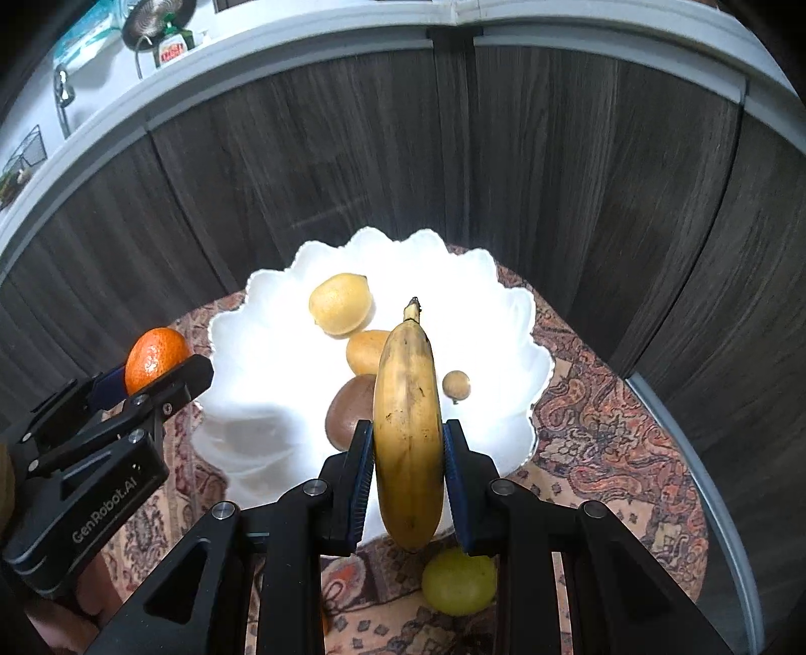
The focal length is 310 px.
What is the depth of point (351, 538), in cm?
6.2
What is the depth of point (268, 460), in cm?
21.7
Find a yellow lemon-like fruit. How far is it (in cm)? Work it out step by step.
Location: (340, 303)
Opposite edges: (314, 319), (369, 288)
Span in pixels = sqrt((369 - 314)^2 + (319 - 288)^2) = 63 px
Physical span ≈ 5.7 cm
Depth = focal length * physical span / span in pixels = 310 * 5.7 / 63 = 28.0 cm
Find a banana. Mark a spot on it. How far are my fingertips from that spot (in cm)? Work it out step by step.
Where the fingertips would meet: at (410, 431), depth ≈ 12.9 cm
Banana: at (407, 419), depth ≈ 10.3 cm
Forward = object depth - fingertip depth = 10.3 - 12.9 = -2.6 cm
Right of the fingertips ≈ -0.1 cm
Down from the fingertips ≈ -1.2 cm
Total distance = sqrt(forward^2 + right^2 + down^2) = sqrt((-2.6)^2 + (-0.1)^2 + (-1.2)^2) = 2.9 cm
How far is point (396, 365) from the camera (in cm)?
11.2
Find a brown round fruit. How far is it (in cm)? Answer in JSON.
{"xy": [351, 405], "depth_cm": 19.9}
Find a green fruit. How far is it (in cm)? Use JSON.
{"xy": [460, 583], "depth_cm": 13.5}
